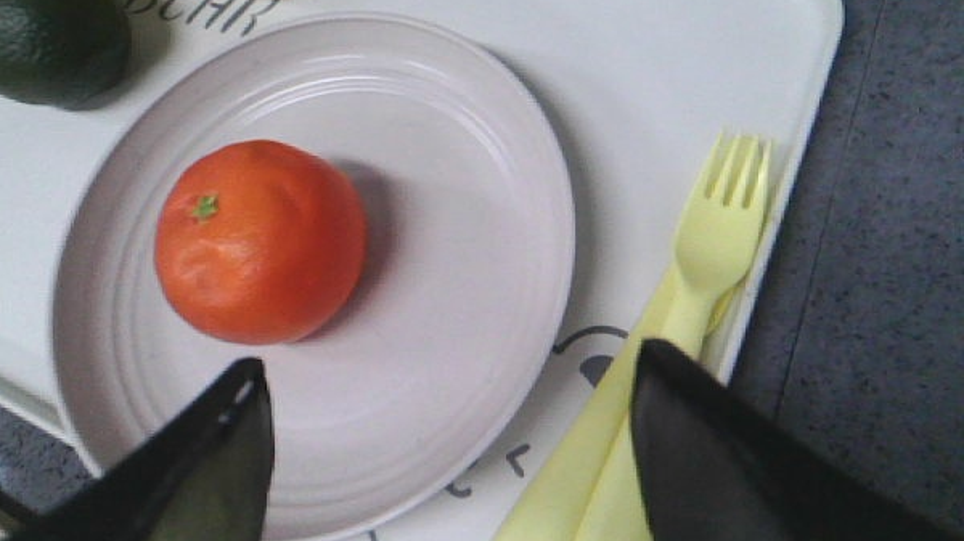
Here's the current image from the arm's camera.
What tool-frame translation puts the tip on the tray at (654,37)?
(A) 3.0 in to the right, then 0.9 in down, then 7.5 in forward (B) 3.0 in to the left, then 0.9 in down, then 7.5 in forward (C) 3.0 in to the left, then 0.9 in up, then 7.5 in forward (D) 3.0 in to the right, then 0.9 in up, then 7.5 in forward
(D) 3.0 in to the right, then 0.9 in up, then 7.5 in forward
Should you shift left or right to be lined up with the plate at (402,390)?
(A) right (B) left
(B) left
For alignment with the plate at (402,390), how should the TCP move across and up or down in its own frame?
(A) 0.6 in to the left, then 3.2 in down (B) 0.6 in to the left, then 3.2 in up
(A) 0.6 in to the left, then 3.2 in down
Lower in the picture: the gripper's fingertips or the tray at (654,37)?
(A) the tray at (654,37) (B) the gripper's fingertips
(B) the gripper's fingertips
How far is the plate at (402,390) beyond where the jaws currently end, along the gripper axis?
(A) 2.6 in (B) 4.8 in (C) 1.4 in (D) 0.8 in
(B) 4.8 in
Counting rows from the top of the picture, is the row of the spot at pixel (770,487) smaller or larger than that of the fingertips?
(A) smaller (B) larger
(B) larger
